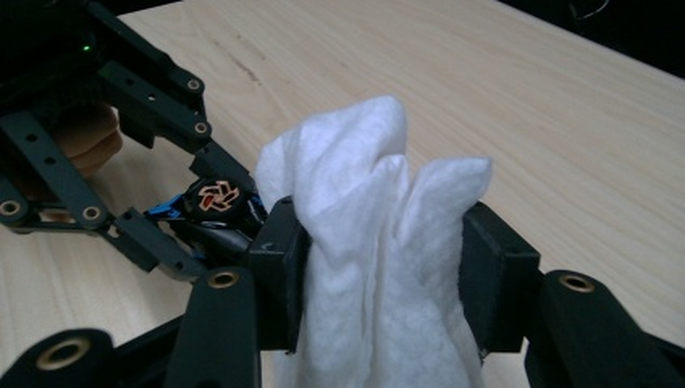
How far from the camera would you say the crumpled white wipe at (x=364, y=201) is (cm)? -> 8.1 centimetres
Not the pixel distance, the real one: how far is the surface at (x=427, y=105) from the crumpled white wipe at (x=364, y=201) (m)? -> 0.240 metres
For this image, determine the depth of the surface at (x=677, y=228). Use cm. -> 22.3 centimetres
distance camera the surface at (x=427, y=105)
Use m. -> 0.298 metres
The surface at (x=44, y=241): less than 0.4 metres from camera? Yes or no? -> yes
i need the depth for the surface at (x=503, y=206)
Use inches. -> 9.1 inches
